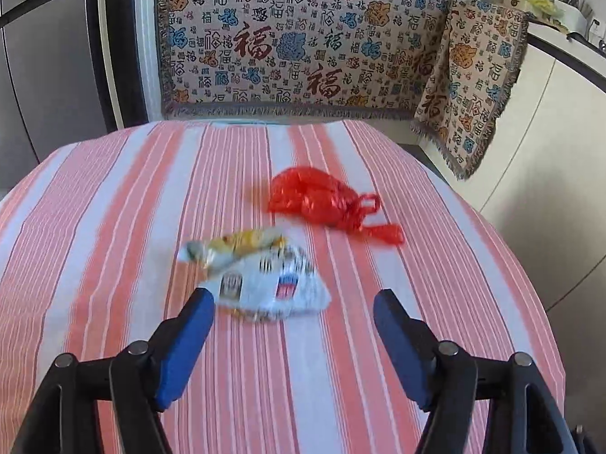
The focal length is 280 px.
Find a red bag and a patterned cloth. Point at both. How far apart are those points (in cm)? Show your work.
Red bag: pixel (308, 192), depth: about 23.1 cm
Patterned cloth: pixel (263, 28), depth: about 68.8 cm
Gap in the image plane: about 54.9 cm
Depth gap = 68.8 - 23.1 = 45.7 cm
Straight-line distance = sqrt(gap in the image plane^2 + depth gap^2) = sqrt(54.9^2 + 45.7^2) = 71.4 cm
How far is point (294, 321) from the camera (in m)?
0.174
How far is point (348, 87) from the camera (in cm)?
87.0
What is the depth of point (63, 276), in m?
0.169
